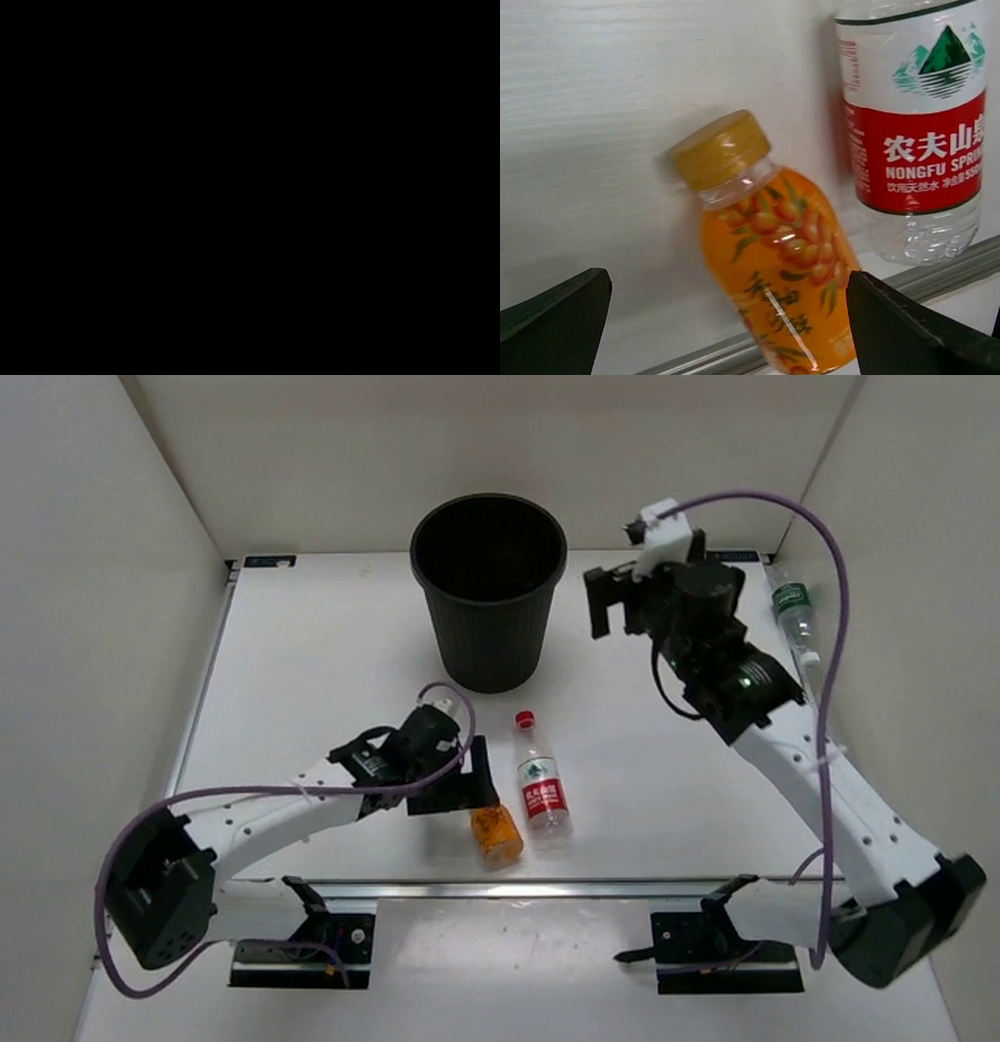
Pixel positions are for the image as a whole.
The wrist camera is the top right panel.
What's the along-axis gap between the gripper tips and the red-label bottle located at 916,126? 7.2cm
I want to know the distance between the gripper fingertips and the orange bottle located at 773,248. 2.9cm
Relative to the TCP, is the red-label bottle located at 916,126 off to the right? Answer yes or no. yes
